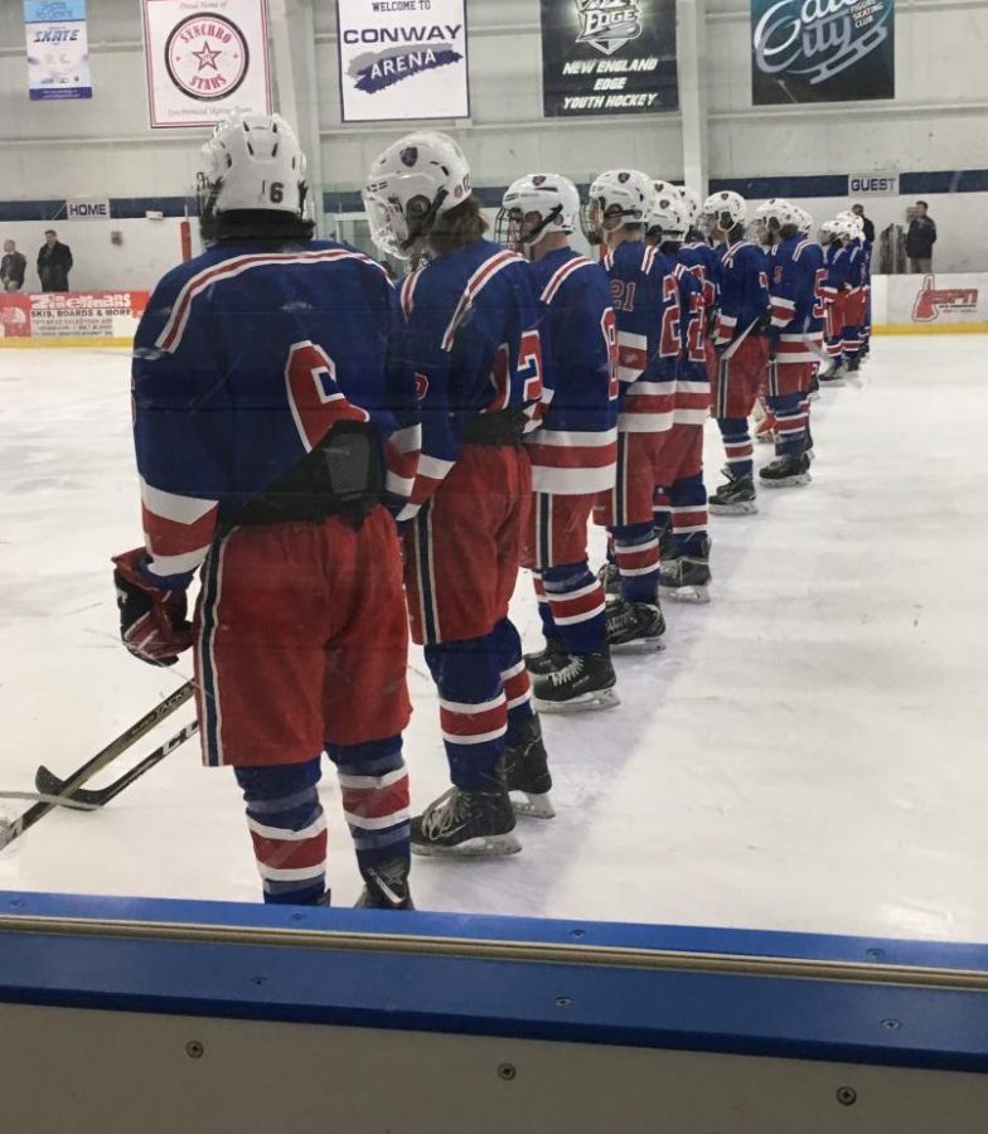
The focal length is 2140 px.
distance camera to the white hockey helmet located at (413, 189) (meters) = 4.56
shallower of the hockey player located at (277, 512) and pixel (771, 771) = hockey player located at (277, 512)
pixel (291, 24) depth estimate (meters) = 4.16
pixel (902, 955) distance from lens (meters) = 3.84
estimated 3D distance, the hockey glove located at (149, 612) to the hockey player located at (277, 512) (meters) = 0.54
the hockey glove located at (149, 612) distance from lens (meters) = 4.85
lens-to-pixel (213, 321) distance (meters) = 4.23
